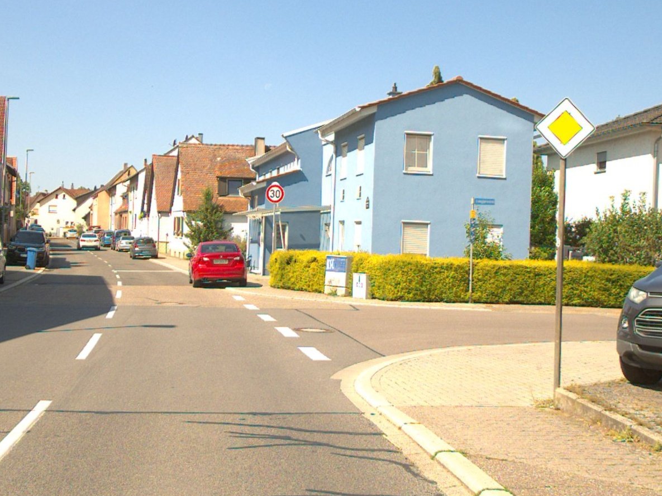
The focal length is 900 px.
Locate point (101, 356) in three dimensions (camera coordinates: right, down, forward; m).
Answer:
(-3.07, 1.38, 11.90)

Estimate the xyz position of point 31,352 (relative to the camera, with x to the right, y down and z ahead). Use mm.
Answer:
(-4053, 1354, 11941)

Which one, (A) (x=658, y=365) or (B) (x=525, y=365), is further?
(B) (x=525, y=365)

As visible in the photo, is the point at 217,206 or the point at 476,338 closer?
the point at 476,338

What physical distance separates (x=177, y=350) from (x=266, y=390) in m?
3.65

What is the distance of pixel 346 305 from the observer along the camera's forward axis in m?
23.0

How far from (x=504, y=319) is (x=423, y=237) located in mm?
10120

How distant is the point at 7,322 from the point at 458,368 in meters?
8.76

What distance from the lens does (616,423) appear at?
7662mm

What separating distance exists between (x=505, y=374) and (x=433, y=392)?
2.11 meters

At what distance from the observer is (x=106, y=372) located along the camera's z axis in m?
10.3

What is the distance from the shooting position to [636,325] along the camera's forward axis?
8756 millimetres

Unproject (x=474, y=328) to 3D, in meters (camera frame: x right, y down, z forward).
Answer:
(2.78, 1.51, 17.92)

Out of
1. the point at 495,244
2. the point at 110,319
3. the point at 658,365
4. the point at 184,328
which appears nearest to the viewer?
the point at 658,365

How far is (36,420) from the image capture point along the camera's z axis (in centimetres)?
759

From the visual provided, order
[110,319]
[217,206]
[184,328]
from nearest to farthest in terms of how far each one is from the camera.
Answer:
[184,328]
[110,319]
[217,206]

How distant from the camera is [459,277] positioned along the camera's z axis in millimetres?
24553

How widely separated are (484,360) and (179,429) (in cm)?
618

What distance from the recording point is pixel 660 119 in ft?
105

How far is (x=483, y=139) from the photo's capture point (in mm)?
30217

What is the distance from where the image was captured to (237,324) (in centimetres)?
1668

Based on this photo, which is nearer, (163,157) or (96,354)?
(96,354)

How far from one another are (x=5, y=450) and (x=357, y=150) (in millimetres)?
25841
